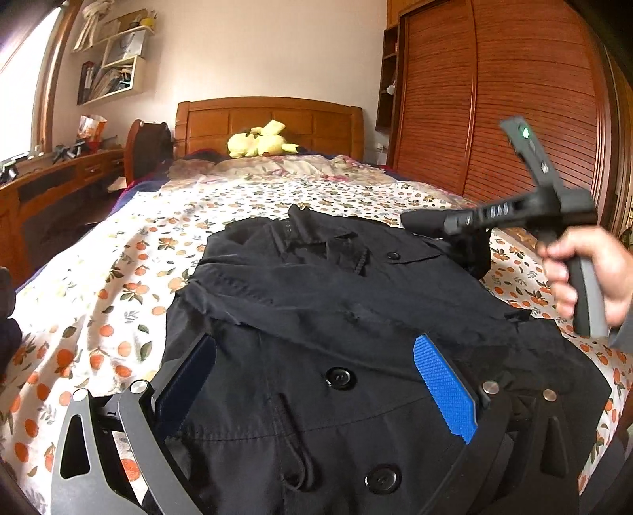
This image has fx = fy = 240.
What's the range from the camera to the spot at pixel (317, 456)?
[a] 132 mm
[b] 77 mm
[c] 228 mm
[a]
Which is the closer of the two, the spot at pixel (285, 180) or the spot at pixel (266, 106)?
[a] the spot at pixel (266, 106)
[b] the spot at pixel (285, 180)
[b]
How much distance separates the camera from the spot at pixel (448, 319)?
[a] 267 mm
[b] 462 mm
[a]
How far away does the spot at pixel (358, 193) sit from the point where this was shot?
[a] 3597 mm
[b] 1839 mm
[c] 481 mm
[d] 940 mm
[d]
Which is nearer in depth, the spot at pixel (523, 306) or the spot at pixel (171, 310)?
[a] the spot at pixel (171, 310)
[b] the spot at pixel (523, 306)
[a]
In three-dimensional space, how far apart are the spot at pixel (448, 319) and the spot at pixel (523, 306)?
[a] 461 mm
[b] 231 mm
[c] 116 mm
[b]
